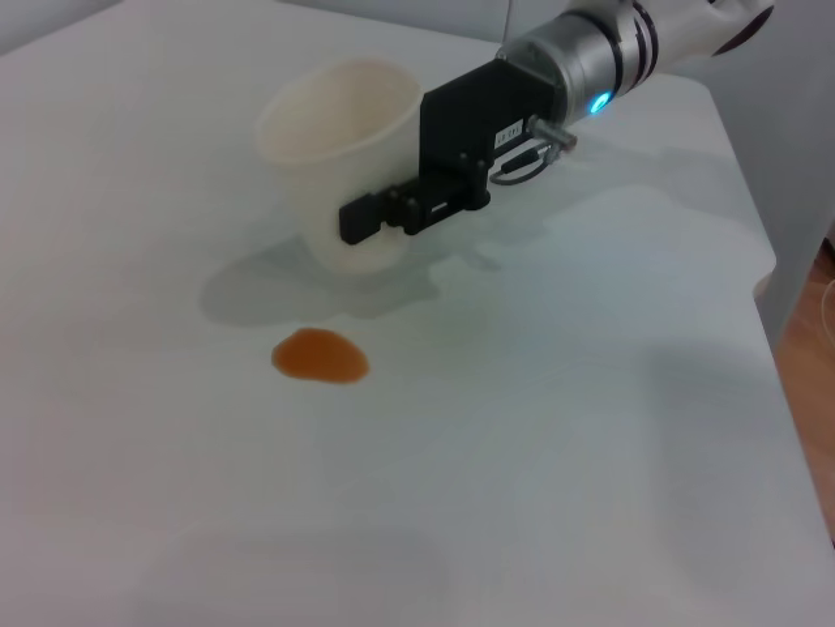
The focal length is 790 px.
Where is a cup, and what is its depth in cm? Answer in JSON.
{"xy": [342, 158], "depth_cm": 33.5}
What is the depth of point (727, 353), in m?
0.42
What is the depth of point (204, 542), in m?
0.28
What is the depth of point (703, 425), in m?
0.37
